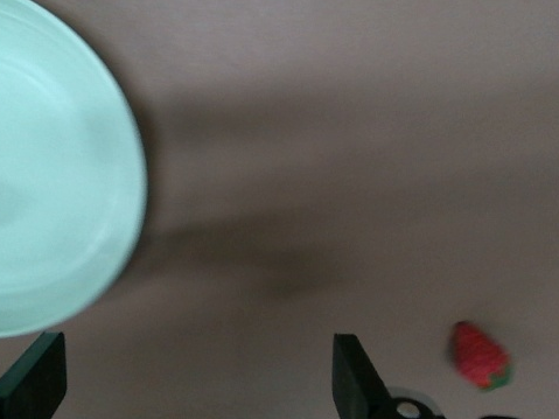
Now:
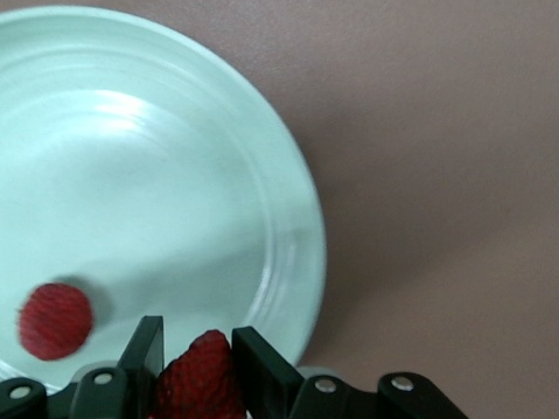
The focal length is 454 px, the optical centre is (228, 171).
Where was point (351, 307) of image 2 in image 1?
[170, 253]
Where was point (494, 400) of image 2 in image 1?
[264, 344]
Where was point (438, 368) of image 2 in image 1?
[227, 312]
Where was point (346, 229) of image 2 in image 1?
[175, 194]
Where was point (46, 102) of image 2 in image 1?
out of view
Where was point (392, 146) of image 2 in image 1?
[220, 139]
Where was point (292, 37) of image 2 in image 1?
[158, 38]
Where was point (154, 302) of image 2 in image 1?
[17, 216]
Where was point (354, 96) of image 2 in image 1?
[198, 94]
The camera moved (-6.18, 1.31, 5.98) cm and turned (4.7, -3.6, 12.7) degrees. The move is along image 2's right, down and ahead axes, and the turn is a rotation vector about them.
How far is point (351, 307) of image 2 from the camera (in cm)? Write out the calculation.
Match in image 1: (170, 253)
Lens distortion: small
With the camera's turn undone = (170, 253) rotated by (-4.7, 3.6, -12.7) degrees = (222, 299)
Disparity in x = 222 - 351 = -129 px
Pixels from centre = 222 - 228 = -6 px
Depth = (focal length * move right - pixels from centre * move ahead) / disparity = (454 * (-6.18) - (-6) * 5.98) / (-129) = (-2805.72 - (-35.88)) / (-129) = -2769.84 / (-129) = 21.5 cm
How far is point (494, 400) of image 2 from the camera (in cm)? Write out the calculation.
Match in image 1: (264, 344)
Lens distortion: small
With the camera's turn undone = (264, 344) rotated by (-4.7, 3.6, -12.7) degrees = (338, 374)
Disparity in x = 338 - 494 = -156 px
Pixels from centre = 338 - 228 = 110 px
Depth = (focal length * move right - pixels from centre * move ahead) / disparity = (454 * (-6.18) - 110 * 5.98) / (-156) = (-2805.72 - 657.8) / (-156) = -3463.52 / (-156) = 22.2 cm
